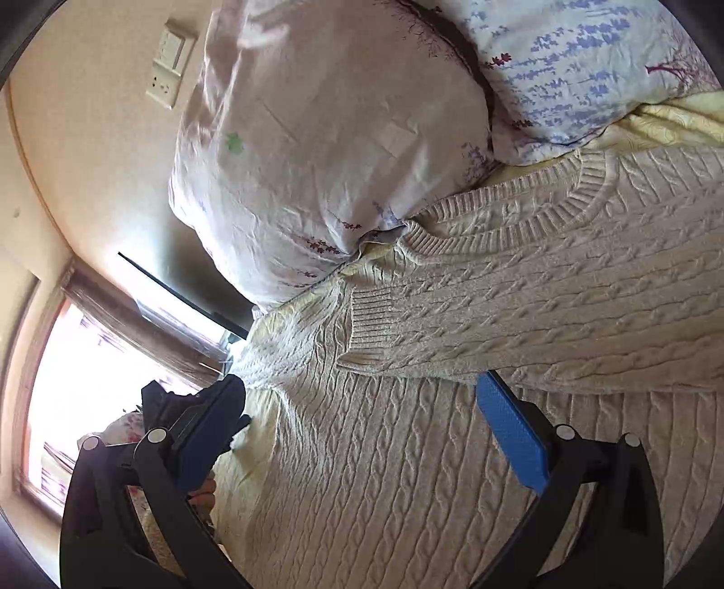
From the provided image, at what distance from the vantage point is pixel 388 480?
0.743 ft

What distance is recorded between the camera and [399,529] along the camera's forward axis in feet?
0.602

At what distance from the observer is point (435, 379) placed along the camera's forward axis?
25.4cm

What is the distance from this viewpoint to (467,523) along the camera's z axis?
14.6cm

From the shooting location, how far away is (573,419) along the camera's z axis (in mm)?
135
